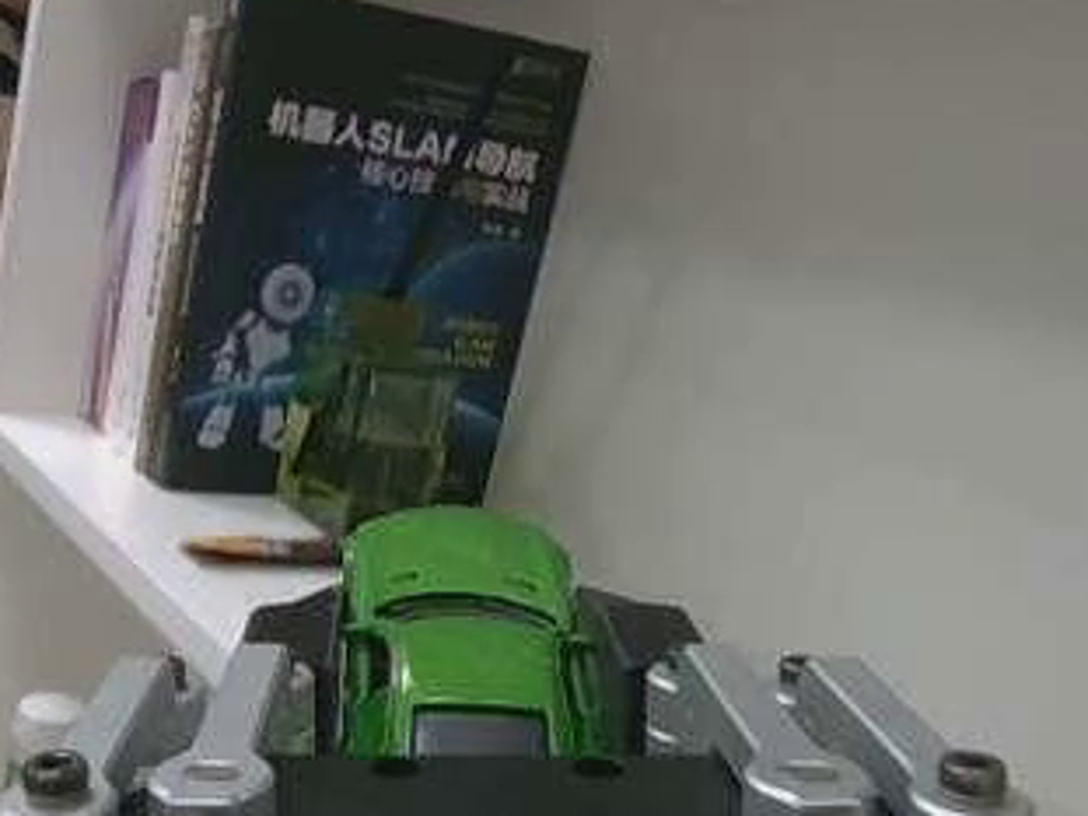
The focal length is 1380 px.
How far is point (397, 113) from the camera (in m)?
0.702
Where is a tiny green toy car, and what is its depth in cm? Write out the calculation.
Position in the image: (470, 653)
Opposite edges: (344, 632), (585, 632)
Size in pixels = 585 − 344 = 241 px
True size ≈ 3.6 cm
Distance = focal length × true size / size in pixels = 1380 × 3.6 / 241 = 20.6 cm
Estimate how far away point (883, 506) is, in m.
0.547
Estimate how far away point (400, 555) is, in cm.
22.1
